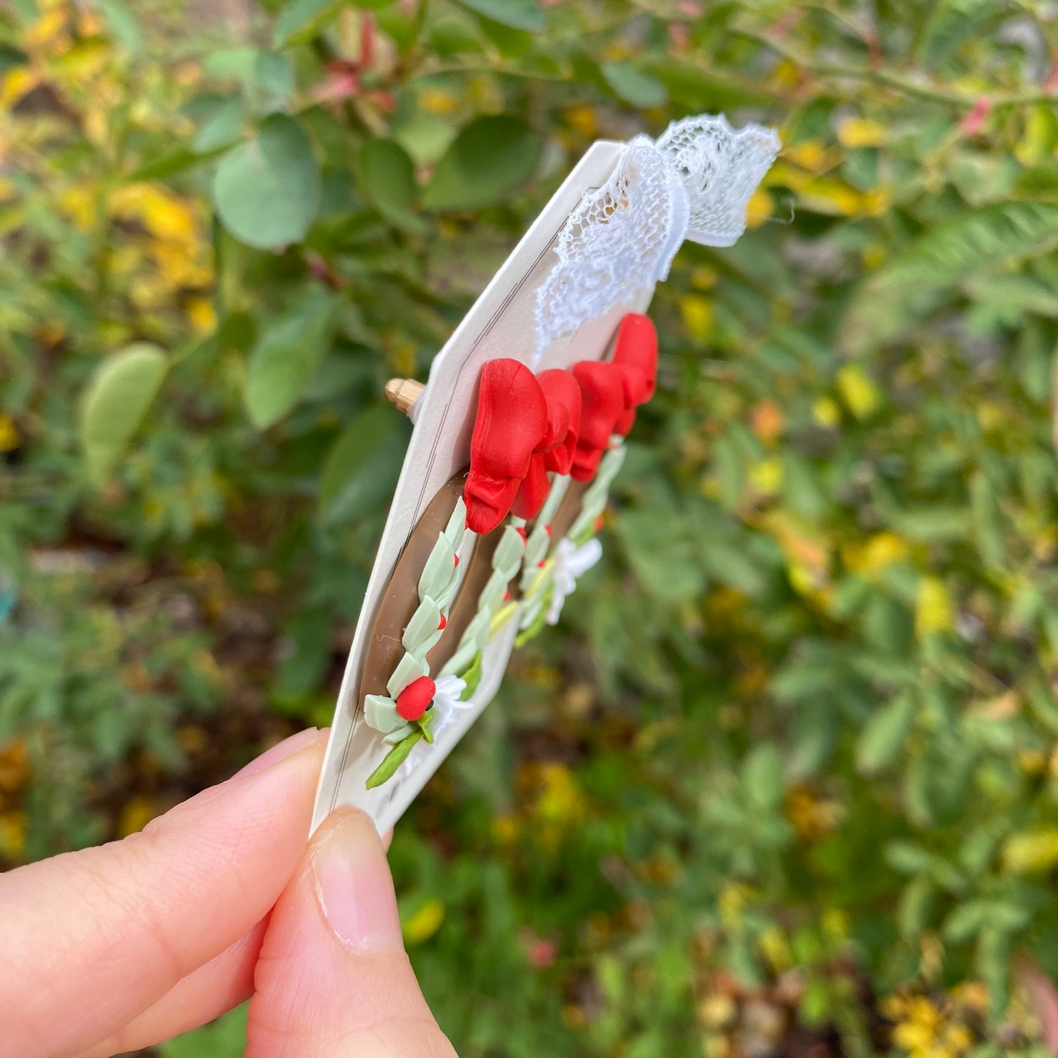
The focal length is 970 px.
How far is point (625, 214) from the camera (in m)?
0.091
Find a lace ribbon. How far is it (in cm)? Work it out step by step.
Position in the image: (651, 218)
Opposite edges: (537, 320), (758, 125)
Span in the image = √((758 - 537)² + (320 - 125)²) = 295 px
Physical span ≈ 2.9 cm
Depth = focal length × physical span / span in the image = 970 × 2.9 / 295 = 9.5 cm
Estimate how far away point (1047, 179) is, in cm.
11.4
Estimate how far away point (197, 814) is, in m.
0.114
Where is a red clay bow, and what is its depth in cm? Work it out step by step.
Position in the image: (501, 440)
Opposite edges: (480, 534), (518, 362)
Span in the image = √((518 - 480)² + (534 - 362)²) = 176 px
Physical span ≈ 1.6 cm
Depth = focal length × physical span / span in the image = 970 × 1.6 / 176 = 8.8 cm
